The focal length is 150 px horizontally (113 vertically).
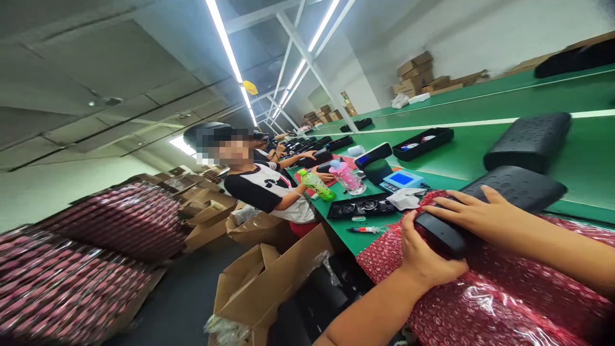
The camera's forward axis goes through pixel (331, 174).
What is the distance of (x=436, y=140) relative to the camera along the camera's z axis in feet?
2.042

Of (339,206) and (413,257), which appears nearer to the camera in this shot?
(413,257)

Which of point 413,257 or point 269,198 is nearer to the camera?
point 413,257

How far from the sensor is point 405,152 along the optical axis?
0.658m

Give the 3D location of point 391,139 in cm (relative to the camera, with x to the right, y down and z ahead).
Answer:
(47.2, -36.7, 118.9)

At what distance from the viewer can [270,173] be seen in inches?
32.72

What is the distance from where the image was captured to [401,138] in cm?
115.8

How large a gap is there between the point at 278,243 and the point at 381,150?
1.244 metres

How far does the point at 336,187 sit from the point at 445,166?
1.573 feet

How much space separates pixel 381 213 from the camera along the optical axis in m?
0.452

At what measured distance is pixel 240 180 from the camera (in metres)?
0.675

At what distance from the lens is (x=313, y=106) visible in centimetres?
708.9

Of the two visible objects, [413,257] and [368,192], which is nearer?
[413,257]

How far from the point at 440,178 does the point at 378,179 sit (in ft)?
0.652

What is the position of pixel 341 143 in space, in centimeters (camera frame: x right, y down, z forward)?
(9.2, -36.3, 130.8)

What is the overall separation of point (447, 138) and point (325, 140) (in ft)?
4.139

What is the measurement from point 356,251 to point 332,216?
0.170 metres

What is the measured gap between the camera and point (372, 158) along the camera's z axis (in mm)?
642

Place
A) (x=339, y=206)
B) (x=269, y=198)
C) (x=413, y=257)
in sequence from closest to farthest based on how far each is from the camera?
1. (x=413, y=257)
2. (x=339, y=206)
3. (x=269, y=198)

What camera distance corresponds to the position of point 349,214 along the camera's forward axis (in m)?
0.513

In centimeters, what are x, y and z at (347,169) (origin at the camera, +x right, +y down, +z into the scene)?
(5.8, -2.5, 53.5)

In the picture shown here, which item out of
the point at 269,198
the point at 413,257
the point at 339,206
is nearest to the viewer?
the point at 413,257

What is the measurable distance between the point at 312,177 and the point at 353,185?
0.528 ft
